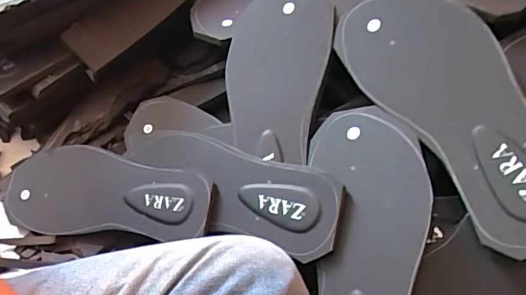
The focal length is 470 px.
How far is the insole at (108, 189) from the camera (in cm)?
49.6
